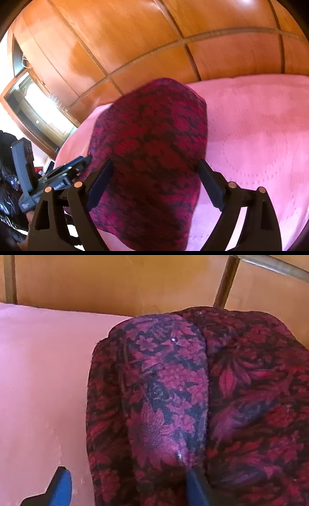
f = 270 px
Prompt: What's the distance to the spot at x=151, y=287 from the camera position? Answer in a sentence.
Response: The spot at x=151, y=287 lies at roughly 47.5 cm from the camera.

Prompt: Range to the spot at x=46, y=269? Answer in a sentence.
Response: The spot at x=46, y=269 lies at roughly 43.9 cm from the camera.

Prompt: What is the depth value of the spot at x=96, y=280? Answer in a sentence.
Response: From the viewpoint of this photo, the spot at x=96, y=280 is 46.1 cm away.

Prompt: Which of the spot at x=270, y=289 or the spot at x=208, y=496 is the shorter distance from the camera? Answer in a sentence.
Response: Comparing the spot at x=270, y=289 and the spot at x=208, y=496, the smaller distance from the camera belongs to the spot at x=208, y=496.

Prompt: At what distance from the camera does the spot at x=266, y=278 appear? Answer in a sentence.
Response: The distance between the lens and the spot at x=266, y=278 is 46.6 cm.

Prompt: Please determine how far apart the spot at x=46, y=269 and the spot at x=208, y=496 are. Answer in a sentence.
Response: Going straight from the spot at x=46, y=269 to the spot at x=208, y=496 covers 47.5 cm.

